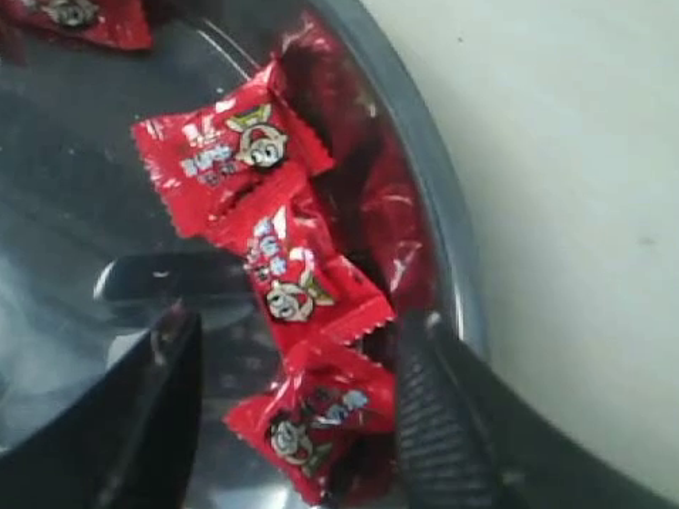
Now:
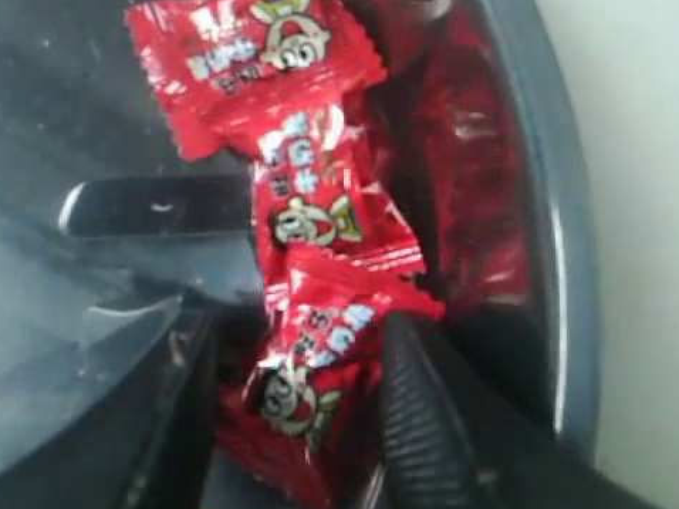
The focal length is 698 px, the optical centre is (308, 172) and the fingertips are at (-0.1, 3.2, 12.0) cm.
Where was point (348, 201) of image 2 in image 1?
[311, 273]
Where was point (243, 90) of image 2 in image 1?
[224, 182]
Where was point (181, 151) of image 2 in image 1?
[179, 231]
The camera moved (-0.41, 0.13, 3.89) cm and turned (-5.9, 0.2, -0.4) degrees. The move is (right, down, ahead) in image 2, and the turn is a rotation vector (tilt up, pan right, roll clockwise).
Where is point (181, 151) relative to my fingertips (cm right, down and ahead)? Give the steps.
Same point in image 1: (179, 231)
Lens distortion: small
Without the rotation = (179, 231) rotated by (5.9, -0.2, 0.4) degrees = (177, 158)
Parallax in y = 158 - 151 = 7 px, too small to triangulate
Depth by eye ~ 12.0 cm
Right of the camera = (x - centre x) * depth / focal length = (181 - 308) * 12.0 / 698 = -2.2 cm
Down from the camera = (y - centre y) * depth / focal length = (151 - 172) * 12.0 / 698 = -0.4 cm
Offset = (right, down, depth) - fingertips = (-2.2, -0.4, 12.0) - (-0.1, 3.2, 12.0) = (-2.1, -3.6, 0.0) cm
Would the fingertips close on that exact spot? no
